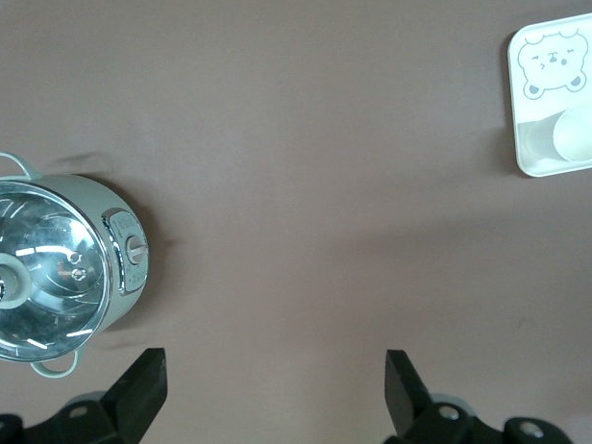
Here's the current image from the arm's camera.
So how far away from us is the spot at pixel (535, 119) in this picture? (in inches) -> Approximately 22.2 inches.
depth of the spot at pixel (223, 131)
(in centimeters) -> Approximately 57.7 centimeters.
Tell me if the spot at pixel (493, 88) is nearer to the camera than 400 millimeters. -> No.
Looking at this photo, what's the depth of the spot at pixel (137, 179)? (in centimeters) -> Approximately 58.9 centimeters.
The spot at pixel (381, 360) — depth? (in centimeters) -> Approximately 62.6 centimeters.
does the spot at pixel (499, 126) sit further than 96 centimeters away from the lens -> No.
